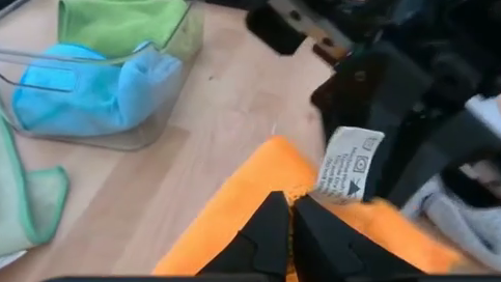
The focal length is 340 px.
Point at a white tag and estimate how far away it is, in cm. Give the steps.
Location: (353, 141)
Opposite edges: (325, 155), (368, 170)
Apparent size = √((368 - 325)² + (170 - 155)²) = 46 px
True size ≈ 1.9 cm
Distance = focal length × true size / apparent size = 340 × 1.9 / 46 = 14.0 cm
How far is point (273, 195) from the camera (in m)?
0.103
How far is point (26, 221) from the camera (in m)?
0.240
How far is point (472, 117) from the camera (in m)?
0.149
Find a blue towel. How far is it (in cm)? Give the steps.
Location: (83, 100)
Opposite edges: (93, 64), (104, 134)
Apparent size = √((104 - 93)² + (134 - 64)²) = 71 px
True size ≈ 6.5 cm
Distance = focal length × true size / apparent size = 340 × 6.5 / 71 = 31.1 cm
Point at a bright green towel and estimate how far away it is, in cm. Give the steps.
Location: (111, 22)
Opposite edges: (58, 23), (201, 27)
Apparent size = √((201 - 58)² + (27 - 23)²) = 143 px
True size ≈ 16.5 cm
Distance = focal length × true size / apparent size = 340 × 16.5 / 143 = 39.2 cm
